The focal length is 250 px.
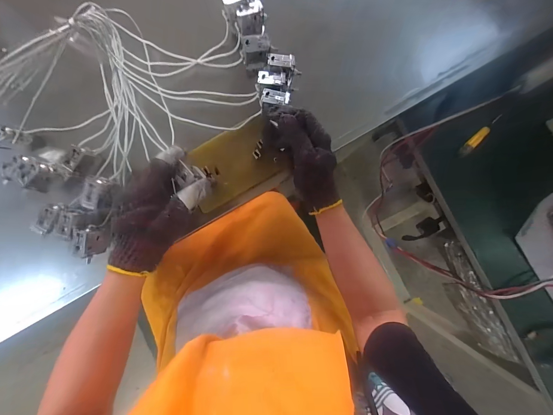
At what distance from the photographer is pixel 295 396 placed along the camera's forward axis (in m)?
0.205

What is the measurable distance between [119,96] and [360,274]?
0.451 meters

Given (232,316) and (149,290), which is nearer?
(232,316)

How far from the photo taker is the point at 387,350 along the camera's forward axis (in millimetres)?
292

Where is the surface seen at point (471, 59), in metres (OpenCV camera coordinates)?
(0.321, -0.243, 0.416)

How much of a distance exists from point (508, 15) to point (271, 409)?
0.629m

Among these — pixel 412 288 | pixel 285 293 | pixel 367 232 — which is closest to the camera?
pixel 285 293

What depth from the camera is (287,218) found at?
596 millimetres

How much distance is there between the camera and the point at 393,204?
1.152m

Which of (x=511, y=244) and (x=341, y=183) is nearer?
(x=511, y=244)

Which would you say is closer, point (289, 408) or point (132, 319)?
point (289, 408)

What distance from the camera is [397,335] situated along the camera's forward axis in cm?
30.0

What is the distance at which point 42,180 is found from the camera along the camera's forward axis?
0.368 meters

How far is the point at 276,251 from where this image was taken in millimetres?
549

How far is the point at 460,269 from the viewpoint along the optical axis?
1.905 ft

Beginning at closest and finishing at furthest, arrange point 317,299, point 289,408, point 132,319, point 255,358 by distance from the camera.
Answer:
point 289,408
point 255,358
point 132,319
point 317,299

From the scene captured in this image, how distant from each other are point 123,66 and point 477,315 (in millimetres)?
882

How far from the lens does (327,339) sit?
246 millimetres

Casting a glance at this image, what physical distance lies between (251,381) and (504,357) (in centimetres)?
68.4

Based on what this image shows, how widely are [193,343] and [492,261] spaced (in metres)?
0.617

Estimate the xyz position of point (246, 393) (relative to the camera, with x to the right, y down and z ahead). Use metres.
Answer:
(-0.026, 0.161, 0.220)

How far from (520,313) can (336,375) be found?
523mm

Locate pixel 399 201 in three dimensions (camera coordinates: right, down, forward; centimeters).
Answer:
(54.9, -2.6, 112.4)
